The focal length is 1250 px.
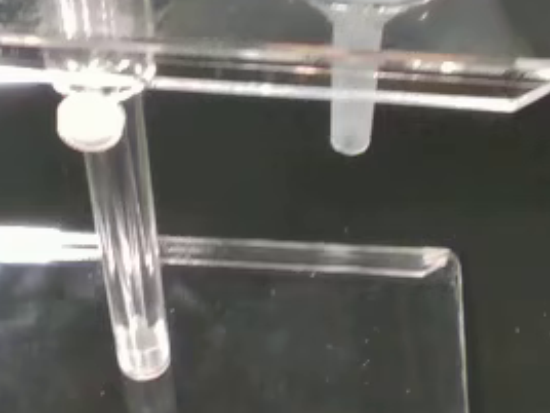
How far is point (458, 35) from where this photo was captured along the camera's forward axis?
0.237 meters

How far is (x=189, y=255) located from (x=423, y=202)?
85 mm

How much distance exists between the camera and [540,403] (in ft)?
1.287

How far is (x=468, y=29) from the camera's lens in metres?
0.238

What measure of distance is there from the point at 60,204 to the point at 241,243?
0.217 feet

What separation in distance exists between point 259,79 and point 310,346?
180 millimetres

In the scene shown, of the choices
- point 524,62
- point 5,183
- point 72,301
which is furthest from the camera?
point 5,183

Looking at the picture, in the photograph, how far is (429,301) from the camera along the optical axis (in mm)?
413

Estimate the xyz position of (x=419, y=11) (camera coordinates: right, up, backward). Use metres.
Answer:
(0.028, 0.038, -0.240)

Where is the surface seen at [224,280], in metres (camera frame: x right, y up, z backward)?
(-0.017, -0.025, -0.417)

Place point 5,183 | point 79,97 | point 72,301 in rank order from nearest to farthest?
point 79,97, point 72,301, point 5,183

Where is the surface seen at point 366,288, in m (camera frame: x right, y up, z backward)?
(0.030, -0.027, -0.416)

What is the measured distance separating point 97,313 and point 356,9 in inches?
7.86

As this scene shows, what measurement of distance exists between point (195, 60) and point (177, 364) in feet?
0.588

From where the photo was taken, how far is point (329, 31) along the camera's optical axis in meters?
0.238

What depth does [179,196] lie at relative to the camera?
1.451 feet

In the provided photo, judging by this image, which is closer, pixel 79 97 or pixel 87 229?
pixel 79 97

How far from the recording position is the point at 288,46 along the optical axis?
0.774 feet

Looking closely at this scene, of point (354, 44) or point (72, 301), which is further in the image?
point (72, 301)

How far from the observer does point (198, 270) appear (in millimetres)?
420

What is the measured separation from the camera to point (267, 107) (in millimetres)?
469

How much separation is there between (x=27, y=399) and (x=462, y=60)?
0.210m
